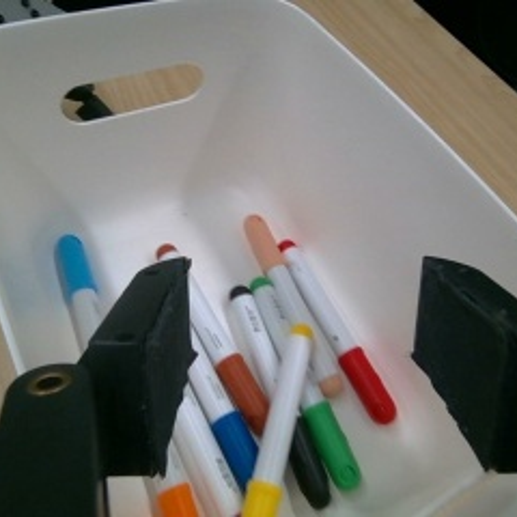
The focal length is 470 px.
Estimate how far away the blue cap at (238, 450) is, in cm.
23.5
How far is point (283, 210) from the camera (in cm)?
32.9
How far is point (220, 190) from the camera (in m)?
0.340
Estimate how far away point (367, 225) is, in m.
0.265
